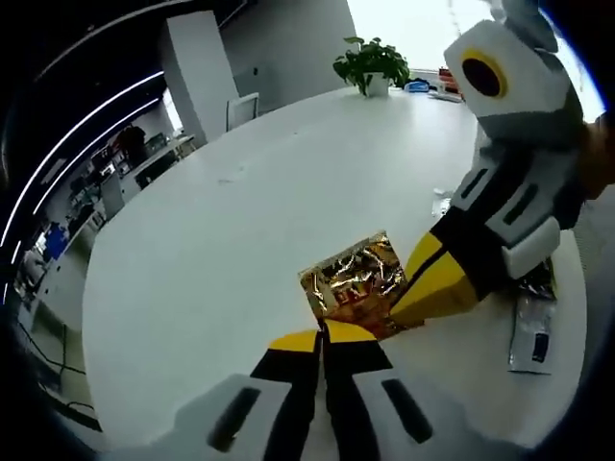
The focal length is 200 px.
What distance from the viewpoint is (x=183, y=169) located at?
557 millimetres

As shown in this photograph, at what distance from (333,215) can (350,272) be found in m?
0.101

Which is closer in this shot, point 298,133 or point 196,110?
point 298,133

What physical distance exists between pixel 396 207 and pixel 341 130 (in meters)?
0.312

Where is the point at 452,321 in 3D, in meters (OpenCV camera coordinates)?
(0.097, 0.064, 0.106)

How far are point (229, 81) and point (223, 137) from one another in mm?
2240

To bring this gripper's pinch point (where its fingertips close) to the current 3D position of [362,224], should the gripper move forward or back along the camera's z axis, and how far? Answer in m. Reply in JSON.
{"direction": "forward", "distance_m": 0.070}

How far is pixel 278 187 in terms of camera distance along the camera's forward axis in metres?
0.284

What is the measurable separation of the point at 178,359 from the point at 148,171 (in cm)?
319.8

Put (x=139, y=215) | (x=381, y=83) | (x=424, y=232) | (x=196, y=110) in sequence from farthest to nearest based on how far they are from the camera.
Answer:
(x=196, y=110) → (x=381, y=83) → (x=139, y=215) → (x=424, y=232)

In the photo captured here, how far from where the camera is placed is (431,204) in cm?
19.2

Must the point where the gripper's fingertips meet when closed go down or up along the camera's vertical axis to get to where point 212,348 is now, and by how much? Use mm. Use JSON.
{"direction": "down", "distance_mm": 45}

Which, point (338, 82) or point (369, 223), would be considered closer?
point (369, 223)

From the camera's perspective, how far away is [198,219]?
278 millimetres

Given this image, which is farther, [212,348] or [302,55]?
[302,55]

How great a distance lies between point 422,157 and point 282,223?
0.235m

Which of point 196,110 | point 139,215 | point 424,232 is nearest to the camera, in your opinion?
point 424,232

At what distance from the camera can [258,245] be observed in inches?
8.08

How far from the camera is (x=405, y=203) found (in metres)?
0.202

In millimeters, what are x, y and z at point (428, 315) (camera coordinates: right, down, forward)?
(58, 43, 83)

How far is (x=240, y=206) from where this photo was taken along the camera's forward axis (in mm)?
274

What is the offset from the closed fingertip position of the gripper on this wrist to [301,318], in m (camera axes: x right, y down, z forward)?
(-0.005, 0.014, 0.014)

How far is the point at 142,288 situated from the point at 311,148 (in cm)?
37.4

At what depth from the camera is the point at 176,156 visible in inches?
96.52

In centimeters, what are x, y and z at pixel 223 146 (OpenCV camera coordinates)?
(-30.4, -28.6, 60.8)

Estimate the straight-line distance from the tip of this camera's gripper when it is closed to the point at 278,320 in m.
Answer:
0.033

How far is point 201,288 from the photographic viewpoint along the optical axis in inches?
6.99
